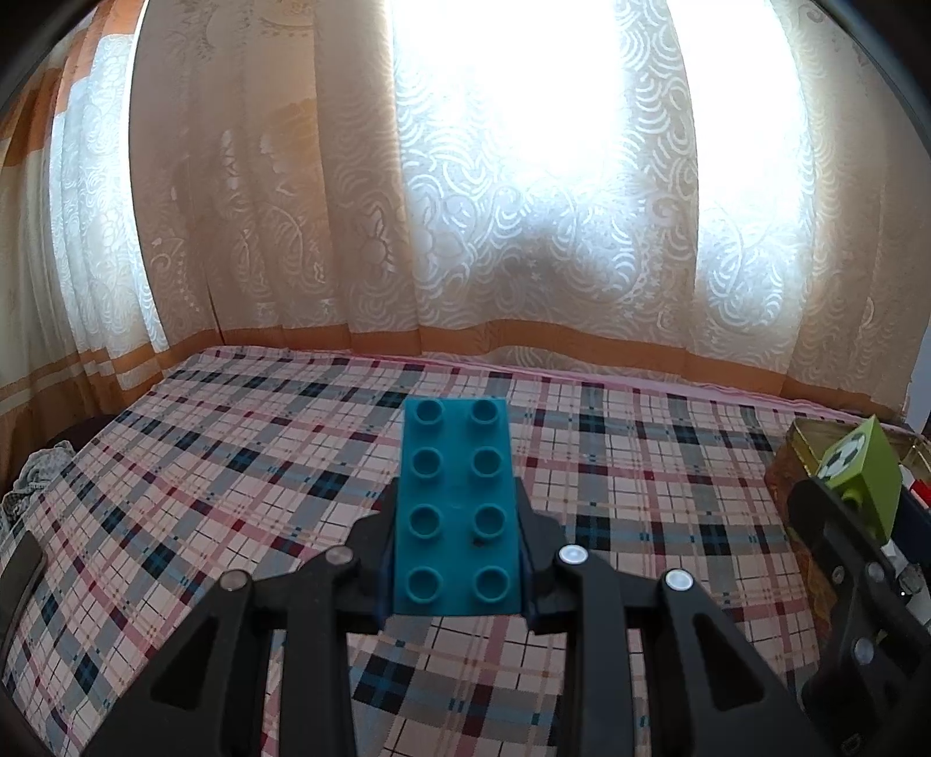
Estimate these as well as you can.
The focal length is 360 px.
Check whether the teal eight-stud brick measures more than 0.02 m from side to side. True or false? true
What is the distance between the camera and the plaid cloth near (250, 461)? That's 0.238 m.
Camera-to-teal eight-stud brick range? It's 0.081 m away.
